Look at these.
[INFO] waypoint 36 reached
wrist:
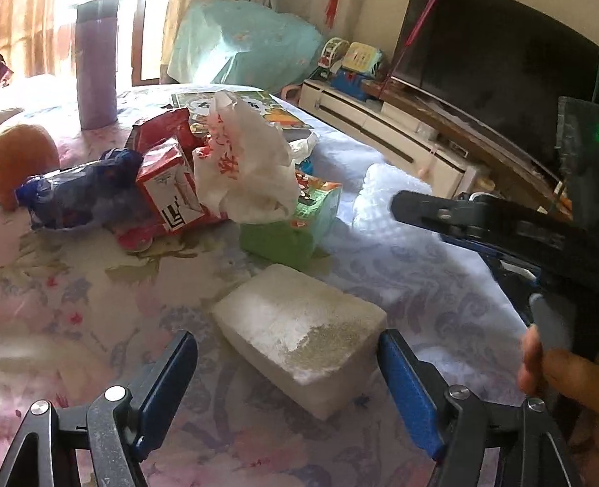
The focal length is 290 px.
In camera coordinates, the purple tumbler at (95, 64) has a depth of 234 mm.
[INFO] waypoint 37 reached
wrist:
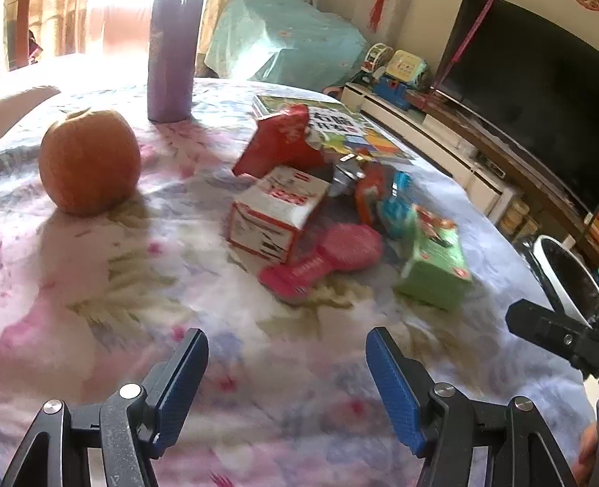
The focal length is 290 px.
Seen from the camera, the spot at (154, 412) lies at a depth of 62 mm.
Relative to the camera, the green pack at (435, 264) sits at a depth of 200 mm.
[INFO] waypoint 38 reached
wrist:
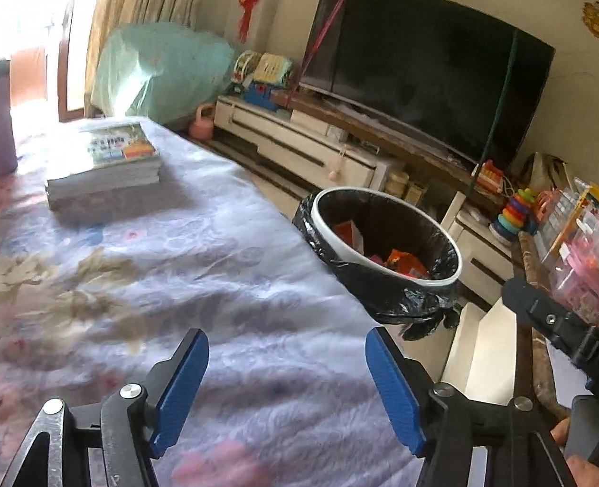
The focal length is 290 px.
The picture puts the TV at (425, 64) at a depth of 1048 mm.
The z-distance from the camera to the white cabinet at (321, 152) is 1307 mm.
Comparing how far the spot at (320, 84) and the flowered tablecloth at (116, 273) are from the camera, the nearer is the flowered tablecloth at (116, 273).
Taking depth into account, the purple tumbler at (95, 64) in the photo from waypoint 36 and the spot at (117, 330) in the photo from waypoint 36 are 306 mm apart.
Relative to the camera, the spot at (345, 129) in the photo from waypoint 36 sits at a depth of 1466 mm.
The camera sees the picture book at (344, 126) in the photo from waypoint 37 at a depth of 363 mm.
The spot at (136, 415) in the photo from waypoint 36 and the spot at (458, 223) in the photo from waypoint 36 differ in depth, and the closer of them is the spot at (136, 415) in the photo from waypoint 36.
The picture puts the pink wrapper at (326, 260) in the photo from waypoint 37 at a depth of 217 mm.
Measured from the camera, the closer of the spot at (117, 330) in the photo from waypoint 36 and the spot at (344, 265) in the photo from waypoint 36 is the spot at (117, 330) in the photo from waypoint 36.
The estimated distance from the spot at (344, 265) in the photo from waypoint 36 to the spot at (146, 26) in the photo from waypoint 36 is 2341 mm.
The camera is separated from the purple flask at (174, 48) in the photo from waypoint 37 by 245 mm.
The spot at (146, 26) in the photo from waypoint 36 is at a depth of 1490 mm.
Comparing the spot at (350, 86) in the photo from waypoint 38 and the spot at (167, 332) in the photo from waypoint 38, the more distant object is the spot at (350, 86) in the photo from waypoint 38.
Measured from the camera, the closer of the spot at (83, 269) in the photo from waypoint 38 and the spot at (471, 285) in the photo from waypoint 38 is the spot at (83, 269) in the photo from waypoint 38.
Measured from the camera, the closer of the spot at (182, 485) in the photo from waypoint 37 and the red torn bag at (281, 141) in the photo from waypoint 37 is the spot at (182, 485) in the photo from waypoint 37.
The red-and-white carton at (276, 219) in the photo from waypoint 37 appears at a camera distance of 198 mm.
